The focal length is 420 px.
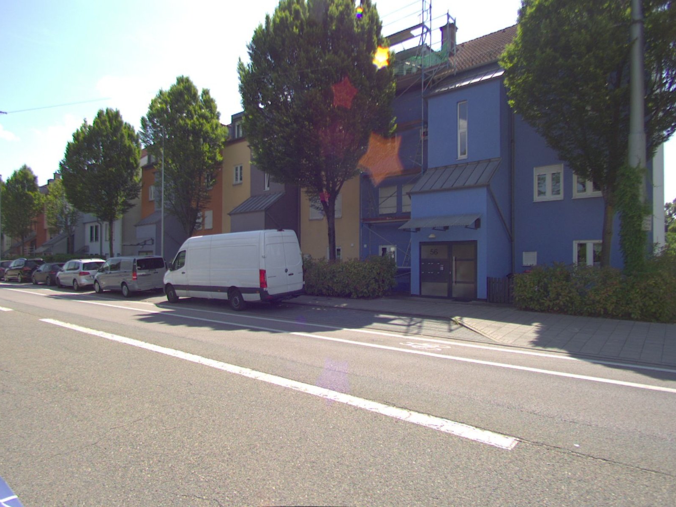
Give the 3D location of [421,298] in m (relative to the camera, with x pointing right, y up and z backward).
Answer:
(3.11, -1.65, -16.08)

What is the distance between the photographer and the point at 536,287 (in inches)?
492

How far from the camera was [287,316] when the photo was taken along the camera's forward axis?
13159mm

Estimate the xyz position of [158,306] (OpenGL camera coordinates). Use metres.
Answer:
(-7.08, -2.04, -16.21)

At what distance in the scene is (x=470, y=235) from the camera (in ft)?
49.4

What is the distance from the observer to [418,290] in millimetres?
16203

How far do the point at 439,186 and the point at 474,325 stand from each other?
6.64m

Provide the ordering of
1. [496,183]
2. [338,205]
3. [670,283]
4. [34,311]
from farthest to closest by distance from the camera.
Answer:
[338,205]
[496,183]
[34,311]
[670,283]

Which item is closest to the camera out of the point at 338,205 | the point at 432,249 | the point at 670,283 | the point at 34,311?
the point at 670,283

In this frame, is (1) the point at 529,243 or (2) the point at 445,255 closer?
(1) the point at 529,243

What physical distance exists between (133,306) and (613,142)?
658 inches

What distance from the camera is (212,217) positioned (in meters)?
28.5

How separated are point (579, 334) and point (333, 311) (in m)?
6.84

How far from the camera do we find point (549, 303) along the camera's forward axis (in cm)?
1213

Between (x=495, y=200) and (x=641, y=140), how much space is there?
4566mm

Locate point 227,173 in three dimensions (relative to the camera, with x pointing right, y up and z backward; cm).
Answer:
(-742, 517, -2762)

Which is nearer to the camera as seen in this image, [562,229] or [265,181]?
[562,229]

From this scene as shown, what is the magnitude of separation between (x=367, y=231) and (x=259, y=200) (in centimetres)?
671

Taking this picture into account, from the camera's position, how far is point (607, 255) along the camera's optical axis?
48.7ft

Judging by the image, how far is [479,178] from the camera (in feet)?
49.9

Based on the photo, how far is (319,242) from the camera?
74.1 ft

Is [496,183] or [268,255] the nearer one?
[268,255]

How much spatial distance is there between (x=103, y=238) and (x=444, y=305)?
34425 millimetres
